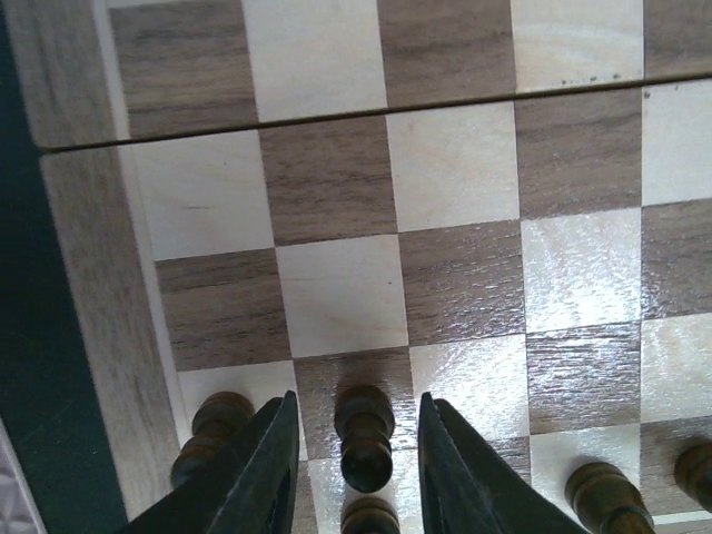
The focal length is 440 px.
Compare the depth of the point at x=243, y=53 and the point at x=18, y=395. Which is farther?
The point at x=18, y=395
Can you measure the point at x=18, y=395 to the point at x=520, y=29?
About 18.2 cm
the depth at the point at x=263, y=379?
About 11.5 cm
distance from camera to the point at x=520, y=29?
About 10.0 cm
How far does the point at x=387, y=442 lie from the point of view of this shot?
About 9.9 cm
How far off is the point at x=398, y=292 from whoever took this picture?
About 11.1 cm
quick q: the point at x=378, y=95 under 4 cm from the cam?
No
